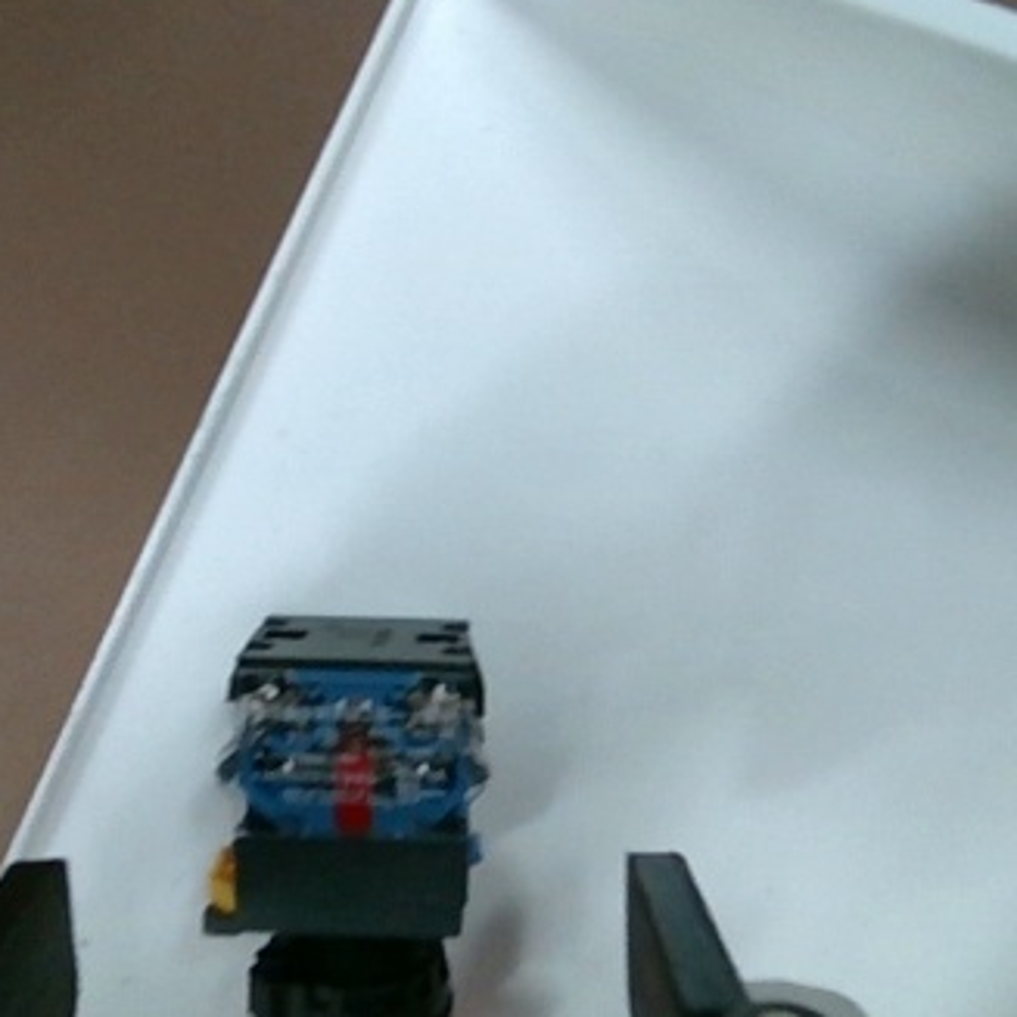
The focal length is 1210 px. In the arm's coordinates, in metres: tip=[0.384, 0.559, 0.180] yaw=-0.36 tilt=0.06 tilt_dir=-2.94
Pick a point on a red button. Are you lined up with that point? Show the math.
Red button: at (349, 782)
Where the gripper would land: (348, 896)
Gap right in the picture ≈ 0.001 m
Gap up in the picture ≈ 0.014 m
Picture right, in the arm's axes = (cos(yaw), sin(yaw)) = (cos(-0.36), sin(-0.36)) = (0.936, -0.352)
Picture up, in the arm's axes = (-sin(yaw), cos(yaw)) = (0.352, 0.936)
Move = gap right × picture right + gap up × picture up = 0.001 × (0.936, -0.352) + 0.014 × (0.352, 0.936) = (0.006, 0.013) m
Target = tip + move = (0.384, 0.559) + (0.006, 0.013) = (0.390, 0.572) m
Length of the move = √(0.006² + 0.013²) = 0.014 m
Lined up (within 0.02 m)? 0.014 < 0.02, so yes
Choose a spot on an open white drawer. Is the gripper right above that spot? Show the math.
Open white drawer: at (915, 486)
Where the gripper would land: (348, 896)
Gap right in the picture ≈ 0.087 m
Gap up in the picture ≈ 0.050 m
Picture right, in the arm's axes = (cos(yaw), sin(yaw)) = (cos(-0.36), sin(-0.36)) = (0.936, -0.352)
Picture up, in the arm's axes = (-sin(yaw), cos(yaw)) = (0.352, 0.936)
Move = gap right × picture right + gap up × picture up = 0.087 × (0.936, -0.352) + 0.050 × (0.352, 0.936) = (0.099, 0.016) m
Target = tip + move = (0.384, 0.559) + (0.099, 0.016) = (0.483, 0.575) m
Length of the move = √(0.099² + 0.016²) = 0.100 m
Lined up (within 0.02 m)? 0.100 ≥ 0.02, so no
